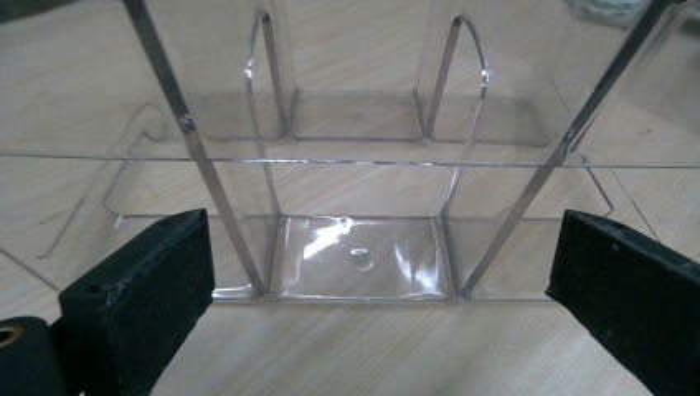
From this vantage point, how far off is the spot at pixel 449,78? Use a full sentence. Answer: In this image, the depth of the spot at pixel 449,78 is roughly 25.6 cm.
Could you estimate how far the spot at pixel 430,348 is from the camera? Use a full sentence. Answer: The camera is separated from the spot at pixel 430,348 by 13.7 cm.
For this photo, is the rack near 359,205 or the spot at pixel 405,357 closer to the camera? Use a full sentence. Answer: The rack near 359,205 and the spot at pixel 405,357 differ in depth, and the closer of them is the spot at pixel 405,357.
